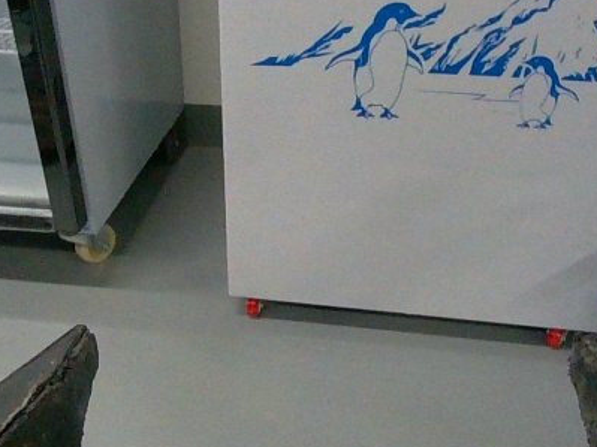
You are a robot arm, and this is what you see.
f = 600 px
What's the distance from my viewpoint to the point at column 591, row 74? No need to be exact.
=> 641 millimetres
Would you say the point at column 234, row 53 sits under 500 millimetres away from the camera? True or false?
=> false
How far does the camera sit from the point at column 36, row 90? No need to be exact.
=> 733 millimetres
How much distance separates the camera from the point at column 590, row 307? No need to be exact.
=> 791 millimetres
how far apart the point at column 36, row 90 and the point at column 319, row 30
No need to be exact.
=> 361 millimetres
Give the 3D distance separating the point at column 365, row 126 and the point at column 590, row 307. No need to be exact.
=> 387 millimetres
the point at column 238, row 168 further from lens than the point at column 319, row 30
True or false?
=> true
